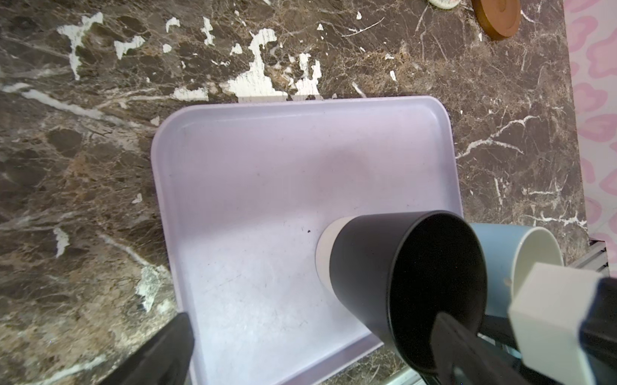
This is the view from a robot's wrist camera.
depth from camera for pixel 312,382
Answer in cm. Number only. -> 21.6
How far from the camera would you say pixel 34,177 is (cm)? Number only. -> 15.2
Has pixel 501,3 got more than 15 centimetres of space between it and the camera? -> yes
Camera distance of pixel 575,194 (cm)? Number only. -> 47.3
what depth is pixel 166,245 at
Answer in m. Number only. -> 0.169
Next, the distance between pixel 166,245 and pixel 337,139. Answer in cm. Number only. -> 16.3
